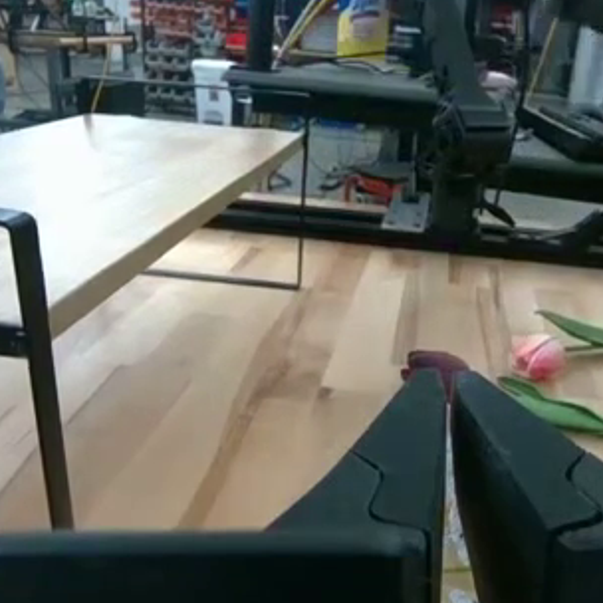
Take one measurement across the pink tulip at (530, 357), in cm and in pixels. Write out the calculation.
True size ≈ 3.8 cm
Edges: (512, 357), (564, 357)
Size in pixels = 564 - 512 = 52 px
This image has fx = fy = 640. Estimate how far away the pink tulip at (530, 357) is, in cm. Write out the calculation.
Distance = focal length × true size / size in pixels = 640 × 3.8 / 52 = 46.8 cm
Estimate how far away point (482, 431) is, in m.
0.08
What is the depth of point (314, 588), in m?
0.04
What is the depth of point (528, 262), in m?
0.74
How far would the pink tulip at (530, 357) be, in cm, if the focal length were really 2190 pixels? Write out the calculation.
Distance = focal length × true size / size in pixels = 2190 × 3.8 / 52 = 160.0 cm
